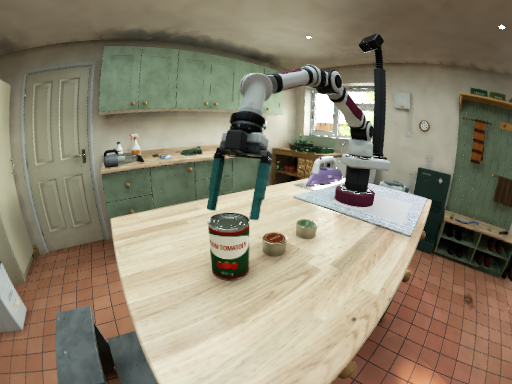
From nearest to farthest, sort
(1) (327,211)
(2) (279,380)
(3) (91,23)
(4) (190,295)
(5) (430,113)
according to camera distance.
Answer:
(2) (279,380) → (4) (190,295) → (1) (327,211) → (3) (91,23) → (5) (430,113)

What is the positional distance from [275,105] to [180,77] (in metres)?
1.408

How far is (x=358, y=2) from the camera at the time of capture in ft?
3.336

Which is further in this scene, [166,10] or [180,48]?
[180,48]

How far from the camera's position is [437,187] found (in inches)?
74.59

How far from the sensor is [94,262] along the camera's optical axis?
1.587 metres

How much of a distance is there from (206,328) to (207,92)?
232.3cm

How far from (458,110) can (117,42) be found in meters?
3.990

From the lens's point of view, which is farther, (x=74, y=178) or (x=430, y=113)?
(x=430, y=113)

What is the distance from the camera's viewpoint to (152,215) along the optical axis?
64.1 cm

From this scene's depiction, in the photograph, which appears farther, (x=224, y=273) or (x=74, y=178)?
(x=74, y=178)

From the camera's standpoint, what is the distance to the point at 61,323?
469 millimetres

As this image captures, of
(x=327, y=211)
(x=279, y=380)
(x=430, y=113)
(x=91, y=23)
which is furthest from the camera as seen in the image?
(x=430, y=113)

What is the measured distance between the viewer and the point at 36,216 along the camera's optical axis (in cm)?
138.8

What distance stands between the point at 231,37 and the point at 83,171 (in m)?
2.221

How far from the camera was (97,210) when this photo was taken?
1924 millimetres

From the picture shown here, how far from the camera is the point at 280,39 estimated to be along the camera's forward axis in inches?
78.21

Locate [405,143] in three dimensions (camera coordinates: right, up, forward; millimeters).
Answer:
(1948, 632, 2214)

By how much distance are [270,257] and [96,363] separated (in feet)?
2.315

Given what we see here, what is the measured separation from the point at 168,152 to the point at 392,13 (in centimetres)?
270.0

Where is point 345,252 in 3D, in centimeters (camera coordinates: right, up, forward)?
(21.6, -14.6, 46.2)

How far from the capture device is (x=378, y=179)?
103.00 inches

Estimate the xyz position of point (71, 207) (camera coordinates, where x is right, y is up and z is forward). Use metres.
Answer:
(-2.043, -0.172, 1.697)
